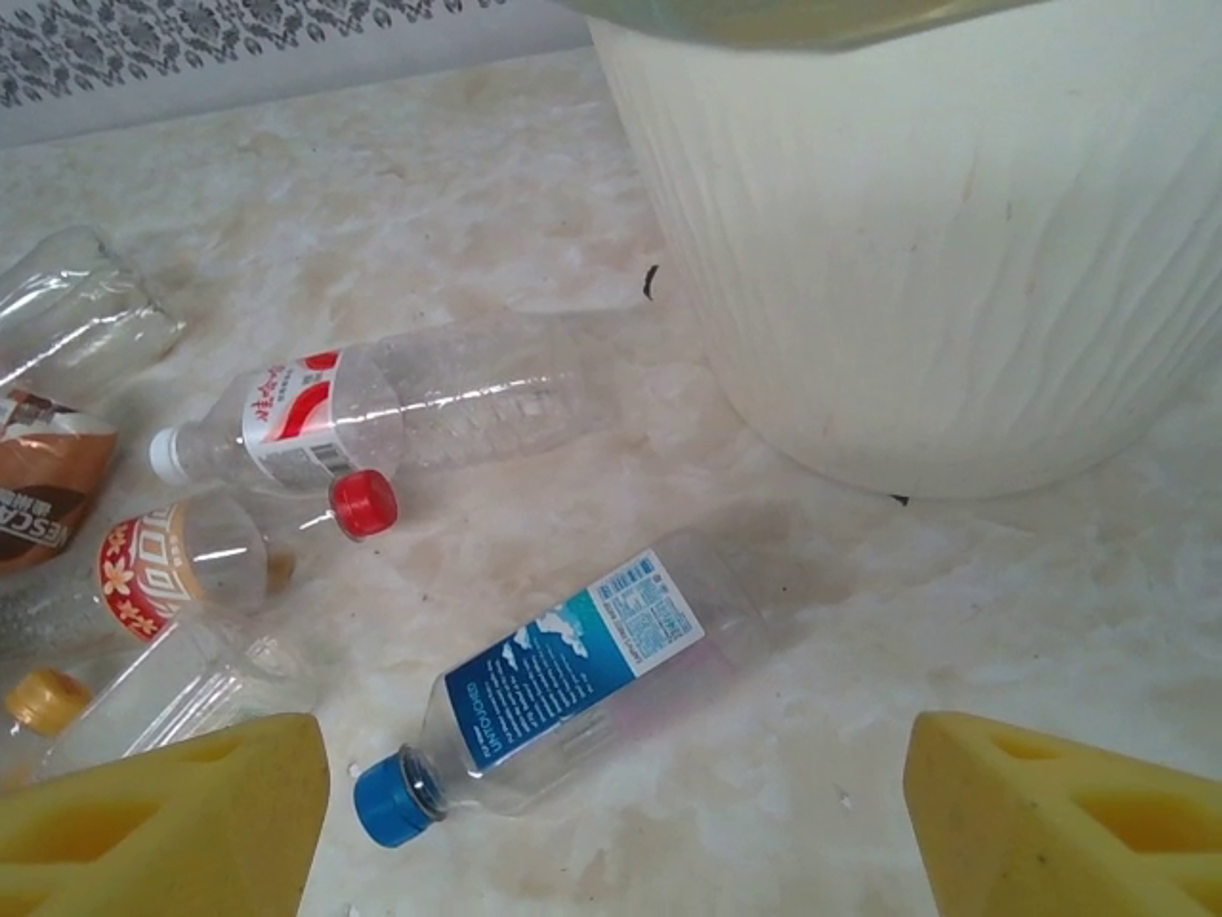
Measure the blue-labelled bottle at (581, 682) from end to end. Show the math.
Real span: about 16.0 cm
Endpoints: (361, 819), (738, 586)
Span in the image = sqrt((738 - 361)^2 + (819 - 586)^2) = 443 px
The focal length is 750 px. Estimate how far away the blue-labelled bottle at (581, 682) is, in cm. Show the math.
Distance = focal length * real span / span in the image = 750 * 16.0 / 443 = 27.1 cm
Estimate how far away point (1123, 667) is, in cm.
26.6
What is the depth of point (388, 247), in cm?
49.3
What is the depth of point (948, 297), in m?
0.20
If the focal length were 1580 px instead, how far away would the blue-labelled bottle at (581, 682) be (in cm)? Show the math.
Distance = focal length * real span / span in the image = 1580 * 16.0 / 443 = 57.1 cm
